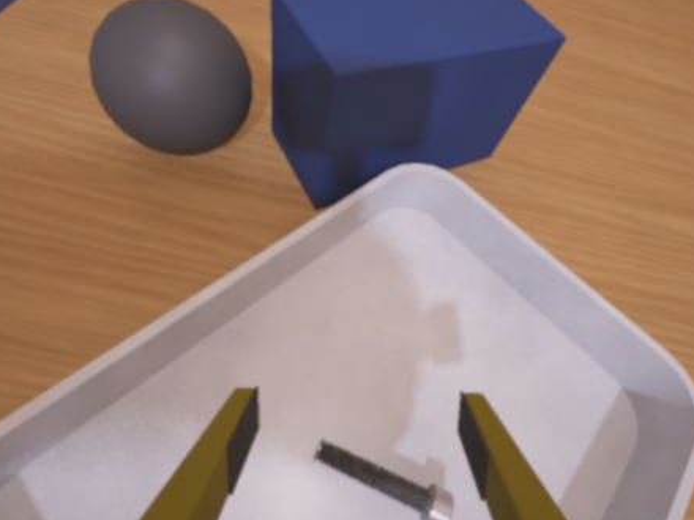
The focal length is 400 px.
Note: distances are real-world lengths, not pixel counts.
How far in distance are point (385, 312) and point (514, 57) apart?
0.126 m

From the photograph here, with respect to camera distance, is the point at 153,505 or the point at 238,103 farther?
the point at 238,103

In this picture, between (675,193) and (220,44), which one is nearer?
(220,44)

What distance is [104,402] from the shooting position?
0.445 feet

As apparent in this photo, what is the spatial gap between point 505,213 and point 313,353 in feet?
0.441

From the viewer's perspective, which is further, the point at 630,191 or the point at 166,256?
the point at 630,191

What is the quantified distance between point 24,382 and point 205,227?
0.278 ft

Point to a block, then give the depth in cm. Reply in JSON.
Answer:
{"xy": [399, 74], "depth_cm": 14.5}

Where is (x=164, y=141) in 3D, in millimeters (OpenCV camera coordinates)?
(-77, -51, 170)

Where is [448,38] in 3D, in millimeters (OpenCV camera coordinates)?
(41, -89, 155)

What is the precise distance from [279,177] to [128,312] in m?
0.094

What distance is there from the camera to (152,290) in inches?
6.54

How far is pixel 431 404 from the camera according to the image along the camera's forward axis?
0.157m

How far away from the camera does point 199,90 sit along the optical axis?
0.519ft

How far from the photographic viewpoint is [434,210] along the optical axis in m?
0.200

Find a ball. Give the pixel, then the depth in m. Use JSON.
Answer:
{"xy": [171, 74], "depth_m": 0.152}

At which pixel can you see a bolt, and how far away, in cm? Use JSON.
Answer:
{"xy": [402, 490], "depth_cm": 13.3}

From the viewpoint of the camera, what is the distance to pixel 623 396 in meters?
0.171

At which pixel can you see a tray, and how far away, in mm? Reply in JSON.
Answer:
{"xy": [366, 382], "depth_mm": 158}

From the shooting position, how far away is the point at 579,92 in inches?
11.61

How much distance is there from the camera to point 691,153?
27.8 centimetres
